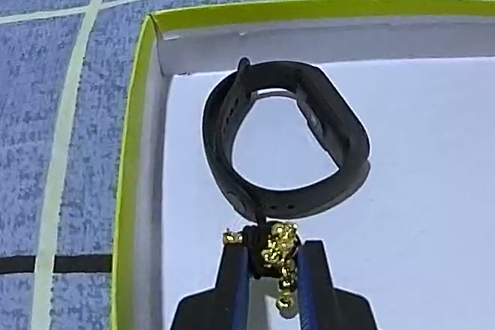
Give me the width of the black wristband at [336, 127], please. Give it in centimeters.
5.5
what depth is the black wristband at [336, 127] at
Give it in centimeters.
16.1
